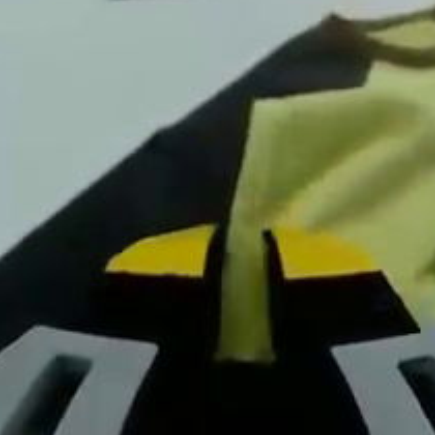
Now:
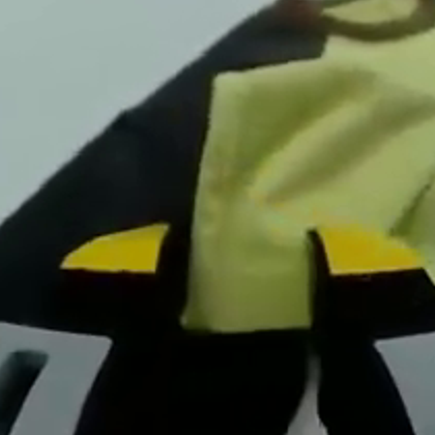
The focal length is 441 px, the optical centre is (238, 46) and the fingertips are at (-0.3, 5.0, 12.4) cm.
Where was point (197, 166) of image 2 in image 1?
[232, 193]
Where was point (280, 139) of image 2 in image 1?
[317, 170]
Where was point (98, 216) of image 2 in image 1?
[126, 236]
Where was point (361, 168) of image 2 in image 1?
[400, 203]
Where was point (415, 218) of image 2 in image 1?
out of view
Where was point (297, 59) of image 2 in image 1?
[339, 86]
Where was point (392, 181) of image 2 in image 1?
[430, 217]
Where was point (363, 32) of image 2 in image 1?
[408, 57]
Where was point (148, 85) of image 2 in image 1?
[185, 105]
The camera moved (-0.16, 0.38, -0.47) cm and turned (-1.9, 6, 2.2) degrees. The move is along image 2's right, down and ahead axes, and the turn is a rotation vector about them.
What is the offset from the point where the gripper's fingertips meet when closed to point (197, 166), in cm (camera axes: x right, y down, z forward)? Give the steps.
Match in image 1: (232, 193)
Lens distortion: too large to triangulate
Depth ≈ 18.8 cm
Right of the camera ≈ -1.8 cm
Down from the camera ≈ 5.3 cm
Offset = (right, down, depth) − fingertips = (-1.8, 5.3, 18.8) − (-0.3, 5.0, 12.4) = (-1.5, 0.3, 6.4) cm
Between the fingers? no
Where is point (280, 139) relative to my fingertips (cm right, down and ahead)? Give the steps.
Match in image 1: (317, 170)
Lens distortion: too large to triangulate
Depth ≈ 15.5 cm
Right of the camera = (x − centre x) × depth ÷ focal length = (280 − 238) × 15.5 ÷ 441 = 1.5 cm
Down from the camera = (y − centre y) × depth ÷ focal length = (139 − 46) × 15.5 ÷ 441 = 3.3 cm
Offset = (right, down, depth) − fingertips = (1.5, 3.3, 15.5) − (-0.3, 5.0, 12.4) = (1.8, -1.7, 3.1) cm
Between the fingers? no
